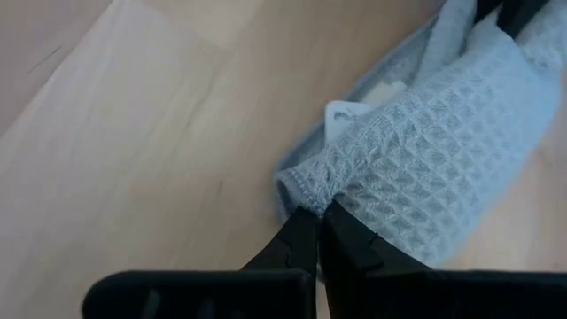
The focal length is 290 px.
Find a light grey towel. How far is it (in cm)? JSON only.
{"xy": [416, 168], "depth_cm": 11.3}
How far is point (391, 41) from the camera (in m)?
0.141
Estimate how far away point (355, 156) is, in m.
0.107
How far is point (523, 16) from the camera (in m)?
0.141
